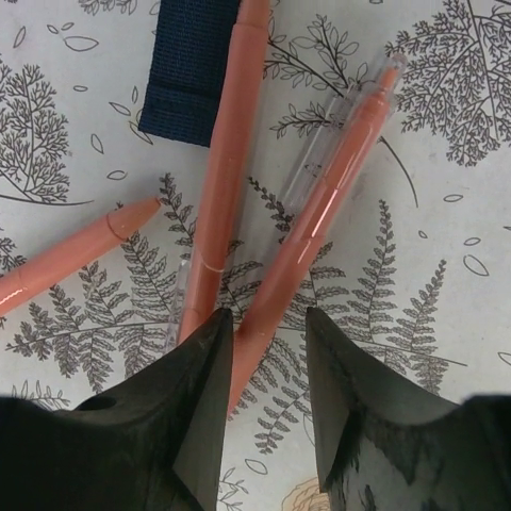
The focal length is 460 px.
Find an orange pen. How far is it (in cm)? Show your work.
Pixel: (371, 111)
Edges: (294, 222), (325, 238)
Size in the image = √((325 − 294)² + (238 − 222)²) = 35 px
True size ≈ 1.1 cm
Distance from the camera = focal length × true size / size in the image = 460 × 1.1 / 35 = 14.5 cm
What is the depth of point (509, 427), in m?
0.032
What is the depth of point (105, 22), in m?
0.147
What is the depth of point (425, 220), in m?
0.149
